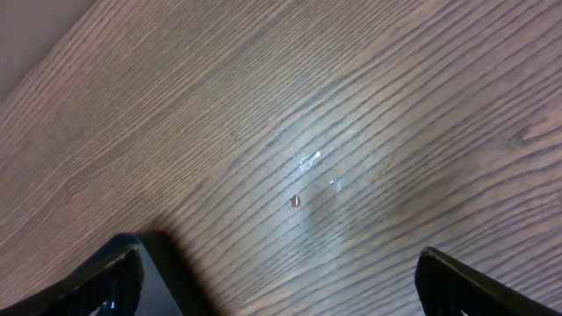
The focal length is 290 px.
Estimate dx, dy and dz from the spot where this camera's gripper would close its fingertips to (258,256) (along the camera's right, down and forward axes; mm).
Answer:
(-18, 58, 170)

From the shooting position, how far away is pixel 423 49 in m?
0.23

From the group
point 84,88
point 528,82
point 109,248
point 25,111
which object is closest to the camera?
point 528,82

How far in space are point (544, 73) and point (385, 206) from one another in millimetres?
152

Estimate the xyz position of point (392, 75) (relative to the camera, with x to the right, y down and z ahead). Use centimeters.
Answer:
(9.5, -6.8, 23.7)

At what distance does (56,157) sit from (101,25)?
165 millimetres

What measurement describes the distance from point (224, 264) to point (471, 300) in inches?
9.37

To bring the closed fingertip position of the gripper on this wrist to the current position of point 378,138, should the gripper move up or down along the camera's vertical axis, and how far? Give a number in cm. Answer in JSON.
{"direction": "up", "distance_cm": 5.0}

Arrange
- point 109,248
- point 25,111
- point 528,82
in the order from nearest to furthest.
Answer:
point 528,82, point 109,248, point 25,111

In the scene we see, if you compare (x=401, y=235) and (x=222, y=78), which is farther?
(x=222, y=78)

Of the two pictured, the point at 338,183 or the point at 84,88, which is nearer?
the point at 338,183

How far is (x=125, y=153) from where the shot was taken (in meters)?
0.31

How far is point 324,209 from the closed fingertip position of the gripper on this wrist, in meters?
0.16

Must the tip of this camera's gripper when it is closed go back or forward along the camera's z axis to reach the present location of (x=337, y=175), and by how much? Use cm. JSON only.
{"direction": "forward", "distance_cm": 15.2}

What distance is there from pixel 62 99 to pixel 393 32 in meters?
0.37

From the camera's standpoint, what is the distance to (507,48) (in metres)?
0.21

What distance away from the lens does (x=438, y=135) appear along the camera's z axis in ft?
0.74

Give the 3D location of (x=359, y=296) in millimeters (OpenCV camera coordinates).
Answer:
(68, 118, 239)

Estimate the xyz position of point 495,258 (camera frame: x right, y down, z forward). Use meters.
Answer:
(0.164, 0.077, 0.212)

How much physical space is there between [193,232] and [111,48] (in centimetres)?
22.6

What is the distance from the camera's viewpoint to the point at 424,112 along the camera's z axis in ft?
0.75

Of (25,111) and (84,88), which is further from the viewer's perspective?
(25,111)

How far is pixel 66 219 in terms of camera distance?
331 millimetres

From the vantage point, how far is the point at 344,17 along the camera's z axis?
0.25 meters

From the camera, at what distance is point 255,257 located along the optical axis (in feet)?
0.87

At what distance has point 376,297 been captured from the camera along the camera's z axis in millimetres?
235

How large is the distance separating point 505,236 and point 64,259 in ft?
1.45
